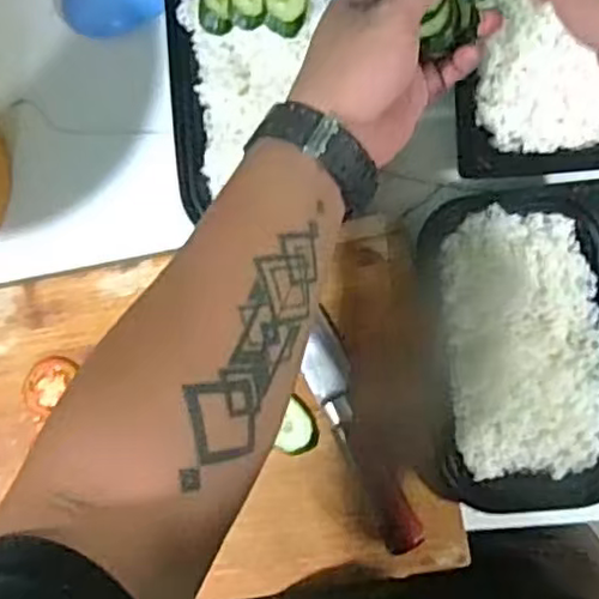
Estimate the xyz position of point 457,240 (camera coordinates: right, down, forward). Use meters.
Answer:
(0.111, -0.043, 0.546)

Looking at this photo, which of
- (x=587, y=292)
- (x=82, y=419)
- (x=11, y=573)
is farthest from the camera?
(x=587, y=292)

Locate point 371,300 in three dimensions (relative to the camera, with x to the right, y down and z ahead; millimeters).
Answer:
(52, 0, 557)

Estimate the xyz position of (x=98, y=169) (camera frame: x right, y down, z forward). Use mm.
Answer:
(-162, -105, 607)

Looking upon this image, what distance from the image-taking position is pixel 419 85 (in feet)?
1.522

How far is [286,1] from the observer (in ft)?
1.739

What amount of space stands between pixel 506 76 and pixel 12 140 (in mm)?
377

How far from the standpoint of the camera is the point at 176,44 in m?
0.549

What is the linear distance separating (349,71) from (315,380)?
235mm

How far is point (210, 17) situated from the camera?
1.769 ft

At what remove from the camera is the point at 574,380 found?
540mm

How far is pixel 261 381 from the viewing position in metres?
0.355

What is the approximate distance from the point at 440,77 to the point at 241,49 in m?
0.161

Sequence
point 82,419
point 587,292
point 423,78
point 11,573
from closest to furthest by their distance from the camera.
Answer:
point 11,573
point 82,419
point 423,78
point 587,292

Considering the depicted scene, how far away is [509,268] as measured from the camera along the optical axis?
53.9 cm

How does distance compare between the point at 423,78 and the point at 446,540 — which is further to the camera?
the point at 446,540

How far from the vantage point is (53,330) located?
0.585 metres

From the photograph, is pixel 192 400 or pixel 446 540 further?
pixel 446 540

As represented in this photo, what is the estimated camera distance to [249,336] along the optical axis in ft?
1.153

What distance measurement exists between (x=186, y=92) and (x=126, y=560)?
359 millimetres

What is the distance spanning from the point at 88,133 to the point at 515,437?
0.398 metres

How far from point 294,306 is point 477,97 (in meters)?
0.260

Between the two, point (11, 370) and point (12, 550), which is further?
point (11, 370)
